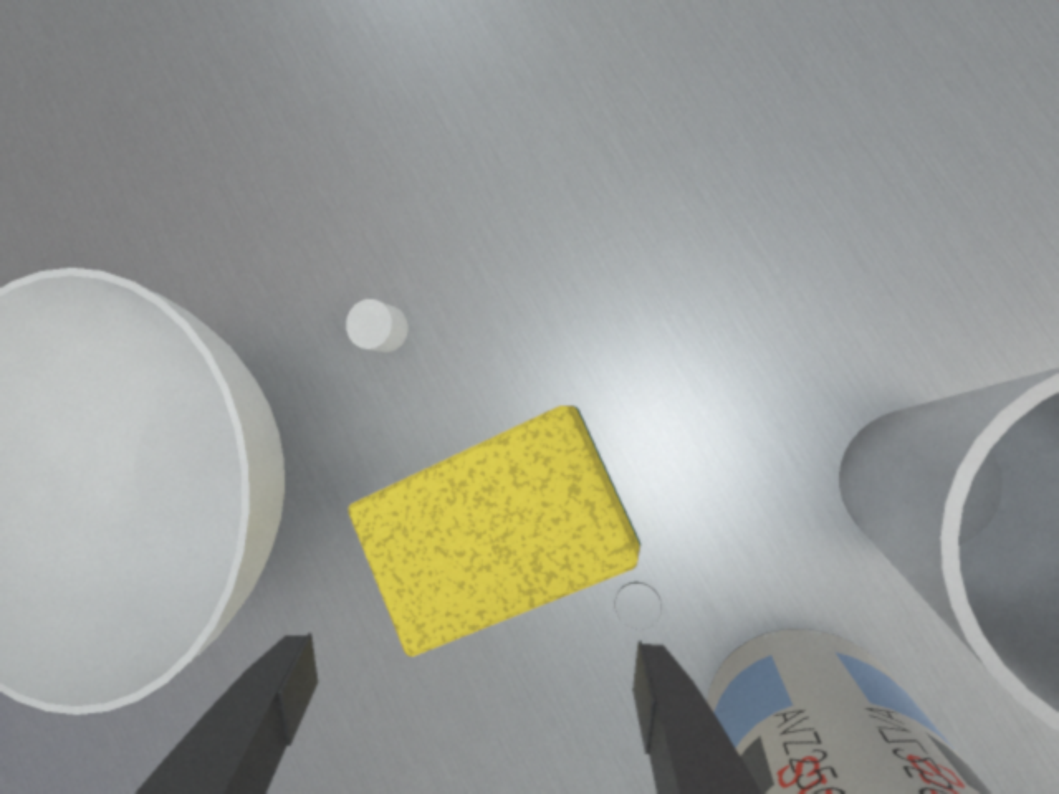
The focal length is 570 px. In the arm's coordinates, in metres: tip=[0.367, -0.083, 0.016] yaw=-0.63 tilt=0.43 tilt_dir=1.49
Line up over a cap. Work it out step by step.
Cap: at (376, 326)
Where the gripper would land: (557, 551)
Gap right in the image ≈ -0.086 m
Gap up in the image ≈ 0.087 m
Image right, in the arm's axes = (cos(yaw), sin(yaw)) = (cos(-0.63), sin(-0.63)) = (0.808, -0.589)
Image up, in the arm's axes = (-sin(yaw), cos(yaw)) = (0.589, 0.808)
Move = gap right × image right + gap up × image up = -0.086 × (0.808, -0.589) + 0.087 × (0.589, 0.808) = (-0.018, 0.121) m
New position = tip + move = (0.367, -0.083) + (-0.018, 0.121) = (0.349, 0.038) m
Distance to move = √((-0.018)² + 0.121²) = 0.122 m
Lined up to begin with (within 0.02 m)? 0.122 ≥ 0.02, so no
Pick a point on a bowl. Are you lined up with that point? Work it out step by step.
Bowl: at (123, 488)
Where the gripper would land: (557, 551)
Gap right in the image ≈ -0.232 m
Gap up in the image ≈ 0.006 m
Image right, in the arm's axes = (cos(yaw), sin(yaw)) = (cos(-0.63), sin(-0.63)) = (0.808, -0.589)
Image up, in the arm's axes = (-sin(yaw), cos(yaw)) = (0.589, 0.808)
Move = gap right × image right + gap up × image up = -0.232 × (0.808, -0.589) + 0.006 × (0.589, 0.808) = (-0.184, 0.141) m
New position = tip + move = (0.367, -0.083) + (-0.184, 0.141) = (0.183, 0.058) m
Distance to move = √((-0.184)² + 0.141²) = 0.232 m
Lined up (within 0.02 m)? 0.232 ≥ 0.02, so no
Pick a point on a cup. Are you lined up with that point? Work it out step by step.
Cup: at (998, 526)
Where the gripper would land: (557, 551)
Gap right in the image ≈ 0.153 m
Gap up in the image ≈ 0.016 m
Image right, in the arm's axes = (cos(yaw), sin(yaw)) = (cos(-0.63), sin(-0.63)) = (0.808, -0.589)
Image up, in the arm's axes = (-sin(yaw), cos(yaw)) = (0.589, 0.808)
Move = gap right × image right + gap up × image up = 0.153 × (0.808, -0.589) + 0.016 × (0.589, 0.808) = (0.133, -0.077) m
New position = tip + move = (0.367, -0.083) + (0.133, -0.077) = (0.500, -0.160) m
Distance to move = √(0.133² + (-0.077)²) = 0.154 m
Lined up (within 0.02 m)? 0.154 ≥ 0.02, so no
